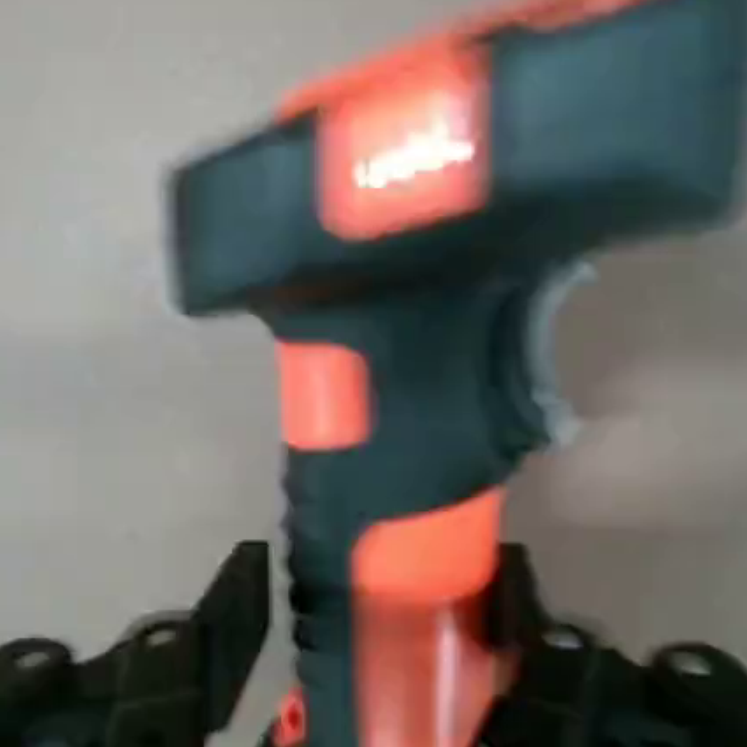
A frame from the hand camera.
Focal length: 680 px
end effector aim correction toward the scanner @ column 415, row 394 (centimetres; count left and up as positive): -1, 5
